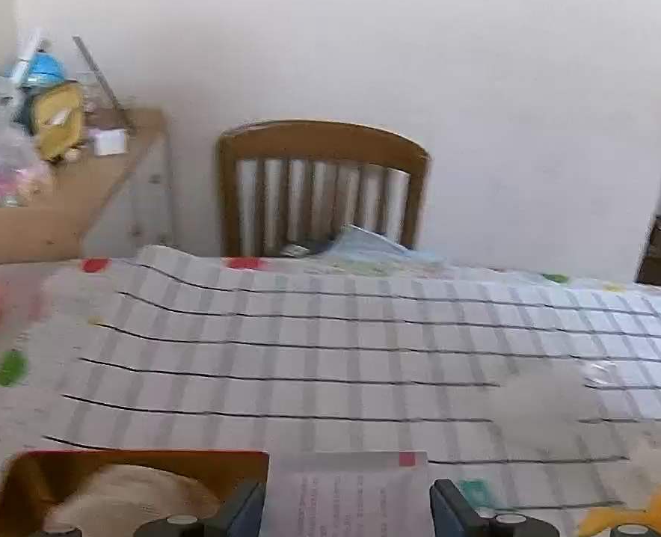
the surface at (538, 307) depth estimate: 0.612 metres
sensor-to-surface at (577, 244) distance: 1.427 metres
the surface at (640, 65) or the surface at (222, 287) nearer camera: the surface at (222, 287)
farther object (the surface at (185, 425) | the surface at (560, 373)): the surface at (560, 373)
depth reading for the surface at (222, 231): 1.325 metres
d(the surface at (577, 244), the surface at (538, 307)): 0.931 metres
measured distance the surface at (222, 231) to the surface at (185, 425): 0.932 metres
